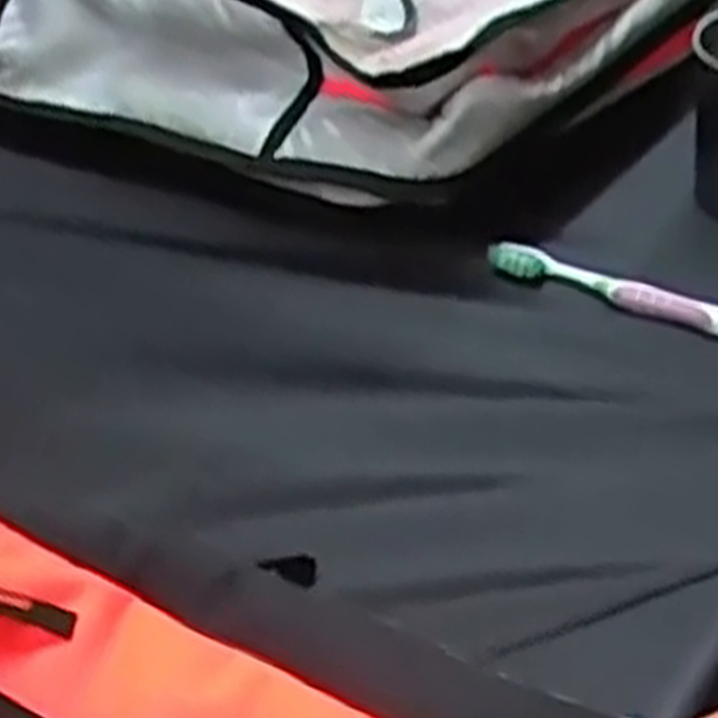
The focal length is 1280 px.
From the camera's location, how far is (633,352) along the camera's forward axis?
614 millimetres

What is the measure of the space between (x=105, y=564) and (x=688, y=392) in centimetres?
27.4

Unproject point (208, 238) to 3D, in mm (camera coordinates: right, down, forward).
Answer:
(-86, -69, 743)

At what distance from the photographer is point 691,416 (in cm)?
56.9

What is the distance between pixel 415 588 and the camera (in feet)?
1.68

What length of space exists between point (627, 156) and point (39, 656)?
1.787 ft

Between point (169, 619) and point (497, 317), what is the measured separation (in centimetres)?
25.5

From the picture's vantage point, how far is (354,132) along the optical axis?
0.68 m

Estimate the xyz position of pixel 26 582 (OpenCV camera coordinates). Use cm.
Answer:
(-11.3, 7.6, 44.8)

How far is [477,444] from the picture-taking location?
571mm

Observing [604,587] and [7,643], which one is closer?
[7,643]

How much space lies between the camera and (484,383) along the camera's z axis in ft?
1.97

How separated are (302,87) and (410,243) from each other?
10.5 centimetres

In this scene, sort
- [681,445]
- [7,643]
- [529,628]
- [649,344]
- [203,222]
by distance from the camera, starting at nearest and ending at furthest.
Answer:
1. [7,643]
2. [529,628]
3. [681,445]
4. [649,344]
5. [203,222]

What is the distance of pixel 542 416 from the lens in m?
0.58

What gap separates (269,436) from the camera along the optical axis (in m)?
0.59

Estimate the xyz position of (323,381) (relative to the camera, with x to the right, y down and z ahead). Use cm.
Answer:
(-1.7, 1.1, 61.1)

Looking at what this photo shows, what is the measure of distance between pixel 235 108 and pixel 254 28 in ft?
0.15

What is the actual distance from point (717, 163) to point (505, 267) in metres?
0.20

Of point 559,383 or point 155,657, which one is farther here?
point 559,383

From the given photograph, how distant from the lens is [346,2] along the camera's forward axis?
81.6 centimetres

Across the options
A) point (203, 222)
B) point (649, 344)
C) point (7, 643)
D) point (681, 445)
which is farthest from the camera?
point (203, 222)
